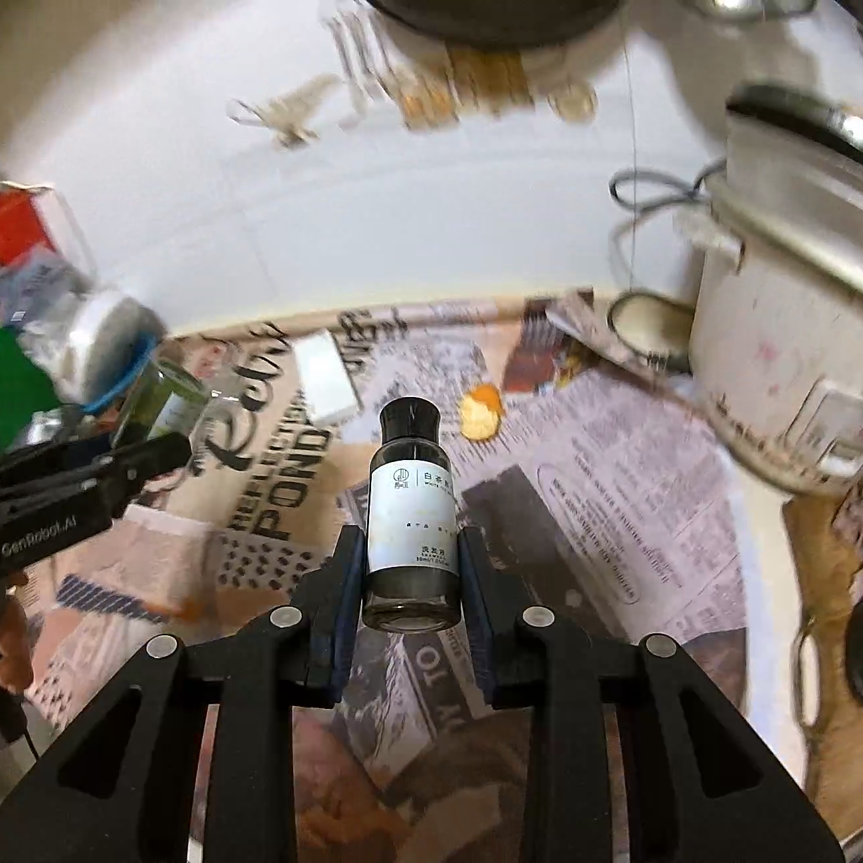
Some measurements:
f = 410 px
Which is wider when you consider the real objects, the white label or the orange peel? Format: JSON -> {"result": "orange peel"}
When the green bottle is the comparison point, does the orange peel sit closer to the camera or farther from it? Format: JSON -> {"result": "farther"}
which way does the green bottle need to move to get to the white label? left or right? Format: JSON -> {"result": "right"}
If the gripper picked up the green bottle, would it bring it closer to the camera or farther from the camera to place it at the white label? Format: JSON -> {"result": "closer"}
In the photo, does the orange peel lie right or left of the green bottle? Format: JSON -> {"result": "right"}
